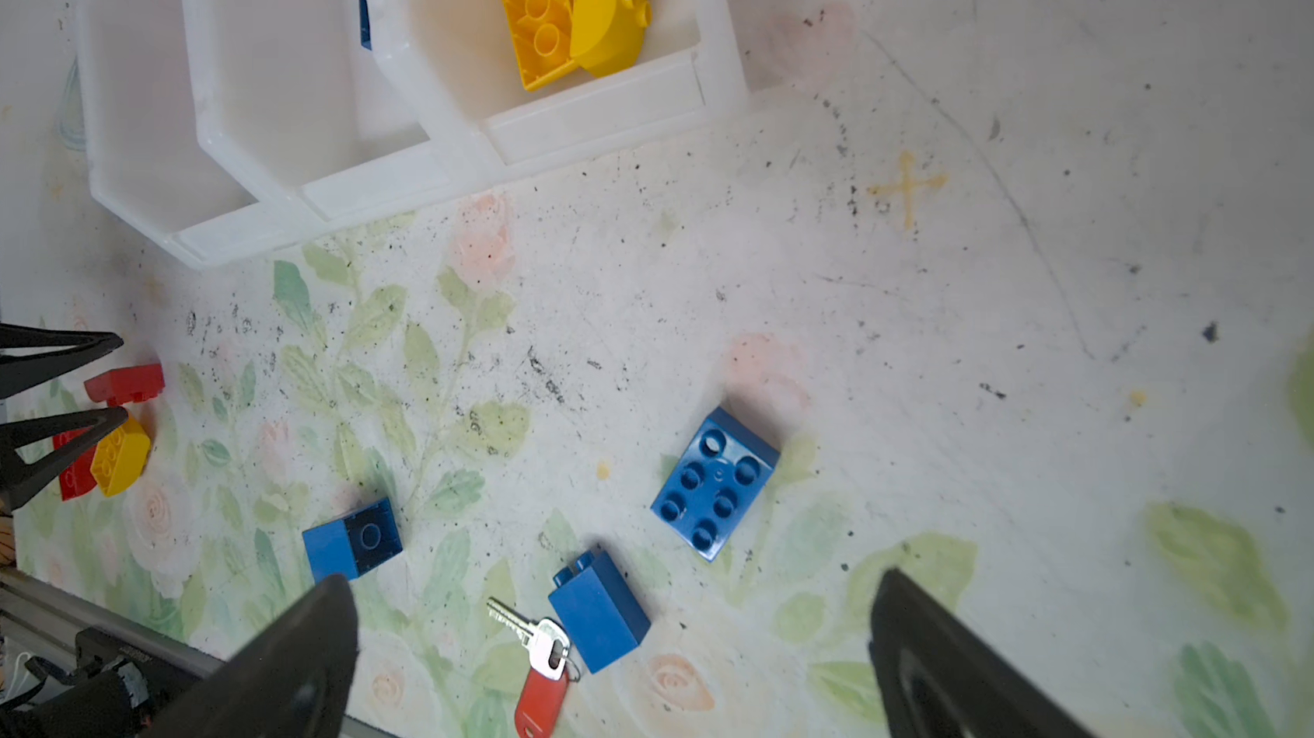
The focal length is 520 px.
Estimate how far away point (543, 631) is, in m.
0.269
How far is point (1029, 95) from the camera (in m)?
0.179
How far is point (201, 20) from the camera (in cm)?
24.7
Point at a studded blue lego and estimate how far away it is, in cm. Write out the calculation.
Position in the image: (728, 464)
Opposite edges: (678, 534), (750, 430)
Size in the image = sqrt((750 - 678)^2 + (534 - 430)^2) = 126 px
Real size: about 5.0 cm
Distance from the camera = focal length * real size / size in the image = 520 * 5.0 / 126 = 20.6 cm
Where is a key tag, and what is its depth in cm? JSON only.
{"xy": [541, 701], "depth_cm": 26.8}
